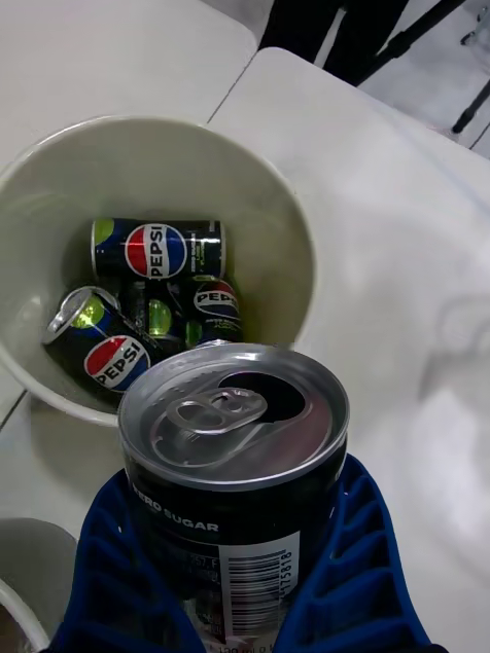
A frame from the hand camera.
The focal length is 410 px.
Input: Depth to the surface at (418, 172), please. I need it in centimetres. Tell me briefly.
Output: The depth of the surface at (418, 172) is 60.5 cm.
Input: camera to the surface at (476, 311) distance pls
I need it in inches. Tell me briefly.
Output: In camera coordinates, the surface at (476, 311) has a depth of 21.7 in.
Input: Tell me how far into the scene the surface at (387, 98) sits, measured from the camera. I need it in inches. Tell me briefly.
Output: The estimated depth of the surface at (387, 98) from the camera is 70.1 in.
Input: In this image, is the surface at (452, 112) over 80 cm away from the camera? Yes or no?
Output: Yes.
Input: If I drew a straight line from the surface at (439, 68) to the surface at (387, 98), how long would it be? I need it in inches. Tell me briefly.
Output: The surface at (387, 98) lies at a distance from the surface at (439, 68) of about 14.4 in.
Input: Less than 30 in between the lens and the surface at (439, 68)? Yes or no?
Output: No.
